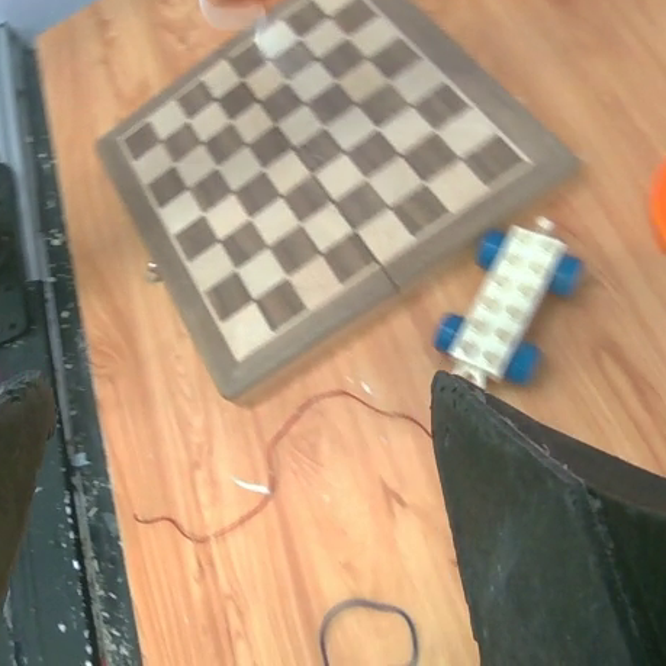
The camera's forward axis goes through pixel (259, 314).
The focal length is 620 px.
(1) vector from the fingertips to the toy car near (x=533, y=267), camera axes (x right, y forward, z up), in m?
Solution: (0.178, 0.240, 0.047)
